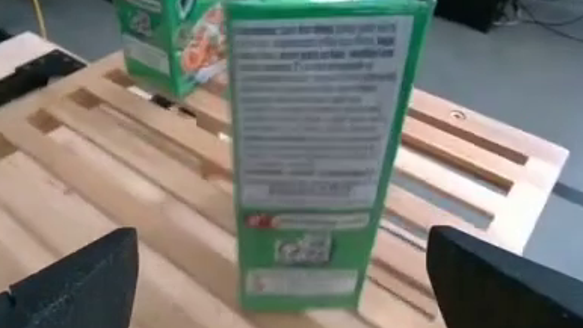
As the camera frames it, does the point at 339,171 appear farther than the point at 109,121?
No

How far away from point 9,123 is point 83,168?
6.0cm

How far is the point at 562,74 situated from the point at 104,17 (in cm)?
214.2

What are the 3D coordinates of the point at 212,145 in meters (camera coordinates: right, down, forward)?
(-0.040, -0.009, 0.244)

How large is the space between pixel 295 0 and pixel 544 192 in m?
0.187

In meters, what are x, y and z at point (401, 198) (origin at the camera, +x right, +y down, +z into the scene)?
(0.049, 0.016, 0.228)

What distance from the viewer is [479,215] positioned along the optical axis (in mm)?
231

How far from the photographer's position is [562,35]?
8.221 ft

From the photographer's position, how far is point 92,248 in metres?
0.086

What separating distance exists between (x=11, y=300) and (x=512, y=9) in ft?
9.492

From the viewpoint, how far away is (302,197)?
135 millimetres

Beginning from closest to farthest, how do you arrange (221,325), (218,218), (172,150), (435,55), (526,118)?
(221,325) < (218,218) < (172,150) < (526,118) < (435,55)

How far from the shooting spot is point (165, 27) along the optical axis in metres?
0.240

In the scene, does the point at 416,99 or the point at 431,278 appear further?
the point at 416,99

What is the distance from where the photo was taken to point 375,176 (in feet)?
0.428

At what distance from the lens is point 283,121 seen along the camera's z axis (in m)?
0.117

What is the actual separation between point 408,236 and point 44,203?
0.161 metres

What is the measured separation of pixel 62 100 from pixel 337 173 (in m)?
0.201

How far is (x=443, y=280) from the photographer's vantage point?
102mm

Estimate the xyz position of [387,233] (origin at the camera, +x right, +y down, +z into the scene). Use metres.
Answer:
(0.040, 0.029, 0.213)

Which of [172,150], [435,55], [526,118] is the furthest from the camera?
[435,55]

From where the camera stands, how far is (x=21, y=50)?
0.606 meters
